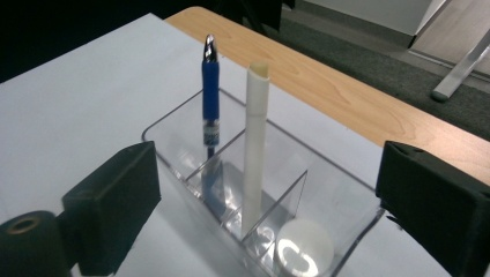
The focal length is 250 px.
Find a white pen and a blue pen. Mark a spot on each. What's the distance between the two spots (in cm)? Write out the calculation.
White pen: pixel (254, 151), depth ~ 15.3 cm
Blue pen: pixel (210, 87), depth ~ 16.2 cm
Gap in the image plane ~ 5.0 cm
Depth gap = 16.2 - 15.3 = 0.9 cm
Straight-line distance = sqrt(gap in the image plane**2 + depth gap**2) = sqrt(5.0**2 + 0.9**2) = 5.1 cm
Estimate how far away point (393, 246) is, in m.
0.197
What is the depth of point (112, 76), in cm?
34.9
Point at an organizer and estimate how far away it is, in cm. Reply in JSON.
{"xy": [175, 119], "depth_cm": 16.4}
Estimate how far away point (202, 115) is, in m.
0.173
